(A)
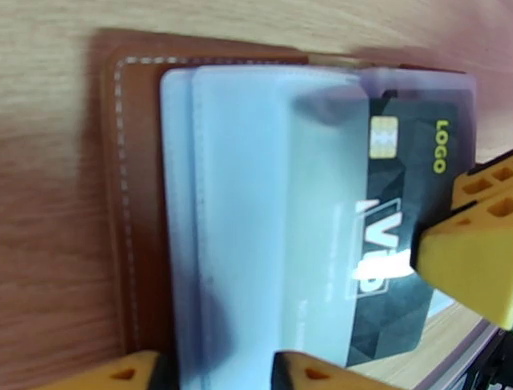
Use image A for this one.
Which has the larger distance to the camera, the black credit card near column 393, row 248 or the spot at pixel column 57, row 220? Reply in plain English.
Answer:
The farther one is the black credit card near column 393, row 248.
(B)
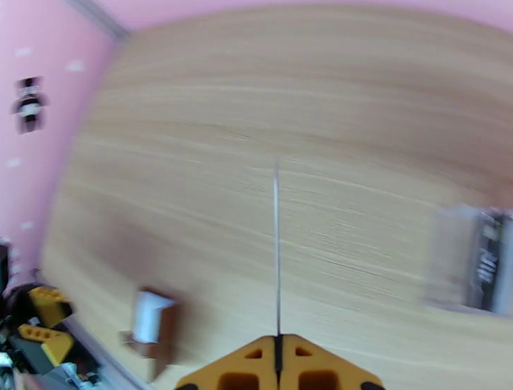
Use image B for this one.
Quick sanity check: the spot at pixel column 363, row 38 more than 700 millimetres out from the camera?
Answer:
nope
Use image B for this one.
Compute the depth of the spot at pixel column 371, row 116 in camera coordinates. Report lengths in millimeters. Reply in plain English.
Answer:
It's about 346 millimetres away.
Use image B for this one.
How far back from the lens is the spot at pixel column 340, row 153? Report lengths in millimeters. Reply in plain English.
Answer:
352 millimetres or so.
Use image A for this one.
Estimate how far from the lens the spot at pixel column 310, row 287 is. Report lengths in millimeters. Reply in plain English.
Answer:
112 millimetres.
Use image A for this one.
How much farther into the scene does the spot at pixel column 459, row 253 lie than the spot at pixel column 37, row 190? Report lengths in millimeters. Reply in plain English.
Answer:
The spot at pixel column 459, row 253 is 40 millimetres farther back.
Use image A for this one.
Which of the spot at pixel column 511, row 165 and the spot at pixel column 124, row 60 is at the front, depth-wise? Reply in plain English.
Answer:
Closer: the spot at pixel column 124, row 60
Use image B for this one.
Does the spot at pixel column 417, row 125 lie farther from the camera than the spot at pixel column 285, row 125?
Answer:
nope
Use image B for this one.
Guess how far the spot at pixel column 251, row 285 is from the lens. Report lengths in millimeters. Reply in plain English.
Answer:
Maybe 356 millimetres.
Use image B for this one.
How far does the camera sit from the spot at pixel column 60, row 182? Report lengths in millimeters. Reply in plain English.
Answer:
The depth is 630 millimetres.
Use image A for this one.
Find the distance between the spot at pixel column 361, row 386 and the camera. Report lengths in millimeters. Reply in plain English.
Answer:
I'd say 76 millimetres.
